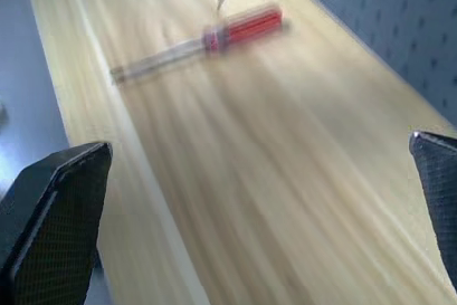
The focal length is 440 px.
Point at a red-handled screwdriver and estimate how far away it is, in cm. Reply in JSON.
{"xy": [247, 27], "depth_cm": 44.2}
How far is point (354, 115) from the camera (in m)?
0.36
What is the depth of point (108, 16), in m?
0.48
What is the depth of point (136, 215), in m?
0.31
